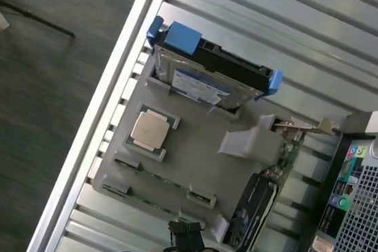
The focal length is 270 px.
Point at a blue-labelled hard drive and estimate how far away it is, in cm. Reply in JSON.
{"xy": [210, 80], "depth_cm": 25.2}
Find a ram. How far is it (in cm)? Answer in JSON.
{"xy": [162, 180], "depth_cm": 35.9}
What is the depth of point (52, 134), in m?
1.197
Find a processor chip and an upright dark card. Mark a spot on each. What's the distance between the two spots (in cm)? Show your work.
Processor chip: at (153, 130), depth ≈ 35.6 cm
Upright dark card: at (254, 203), depth ≈ 30.6 cm
Offset in the image plane ≈ 14.6 cm
Depth offset = 35.6 - 30.6 = 5.0 cm
Total distance = √(offset in the image plane² + depth offset²) = √(14.6² + 5.0²) = 15.4 cm
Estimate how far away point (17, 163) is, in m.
1.188
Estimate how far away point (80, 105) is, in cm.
120.6
